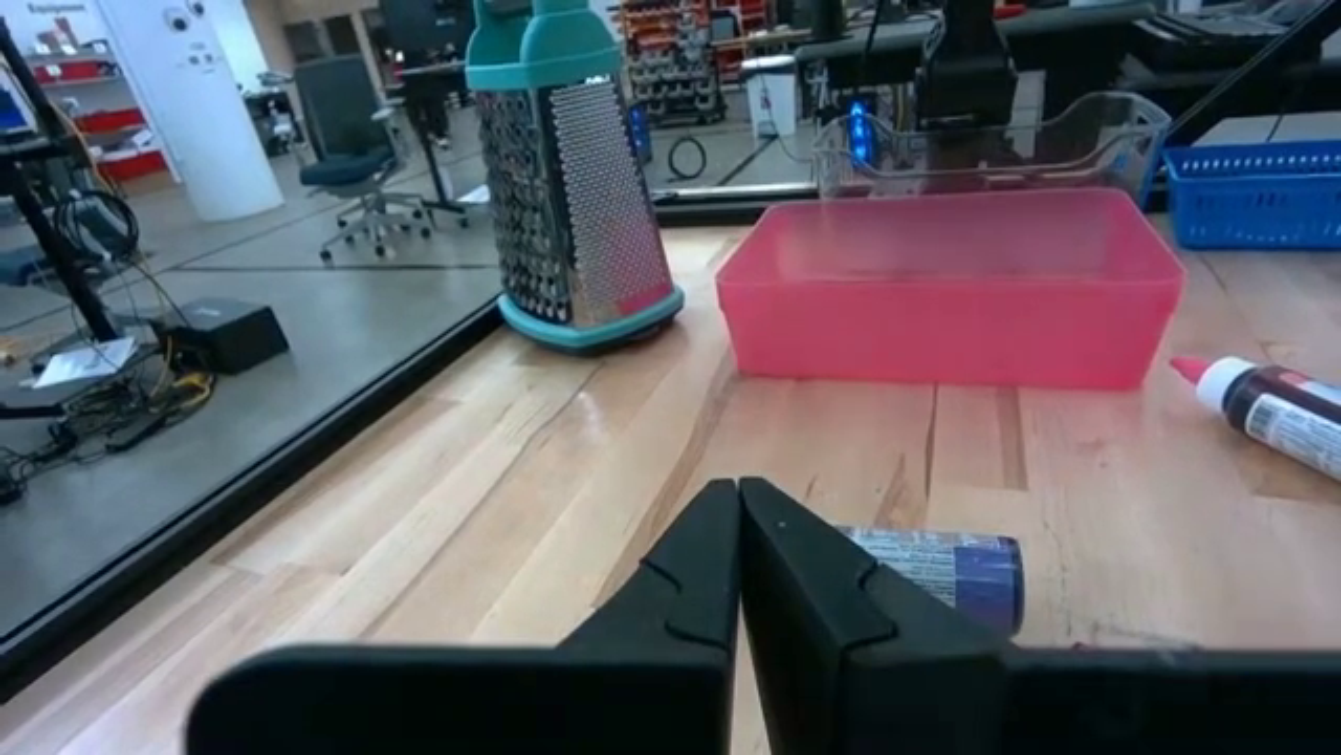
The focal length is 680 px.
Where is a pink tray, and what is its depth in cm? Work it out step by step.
Location: (1013, 286)
Opposite edges: (719, 288), (1180, 288)
Apparent span = 1180 - 719 = 461 px
Actual span ≈ 23.0 cm
Distance = focal length · actual span / apparent span = 680 · 23.0 / 461 = 33.9 cm
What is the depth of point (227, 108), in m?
4.49
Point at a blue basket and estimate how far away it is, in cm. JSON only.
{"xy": [1254, 191], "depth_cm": 47.8}
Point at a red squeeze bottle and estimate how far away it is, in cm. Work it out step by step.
Location: (1283, 407)
Opposite edges: (1247, 435), (1281, 367)
Apparent span = √((1281 - 1247)² + (435 - 367)²) = 76 px
Actual span ≈ 3.4 cm
Distance = focal length · actual span / apparent span = 680 · 3.4 / 76 = 30.4 cm
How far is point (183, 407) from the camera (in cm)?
273.3
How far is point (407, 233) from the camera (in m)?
4.57
